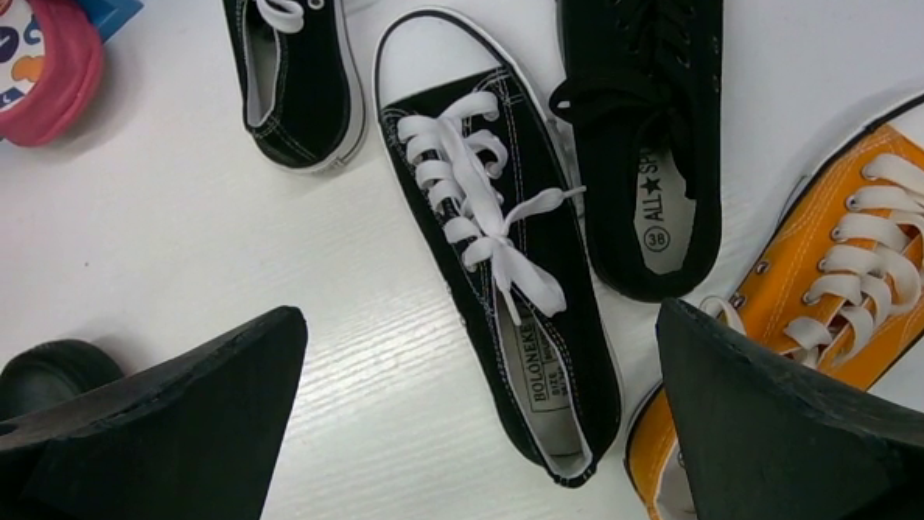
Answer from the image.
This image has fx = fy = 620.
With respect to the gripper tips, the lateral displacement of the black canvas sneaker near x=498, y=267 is 0.005 m right.
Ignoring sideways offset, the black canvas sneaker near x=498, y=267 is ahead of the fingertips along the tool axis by 0.071 m.
